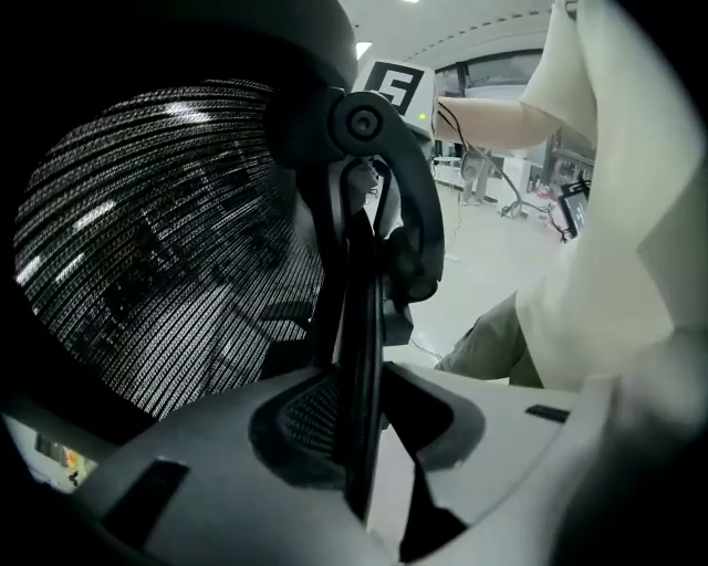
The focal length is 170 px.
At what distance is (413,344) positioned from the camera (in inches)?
44.55

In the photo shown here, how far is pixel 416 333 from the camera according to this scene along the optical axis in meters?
1.177

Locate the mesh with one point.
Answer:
(165, 243)
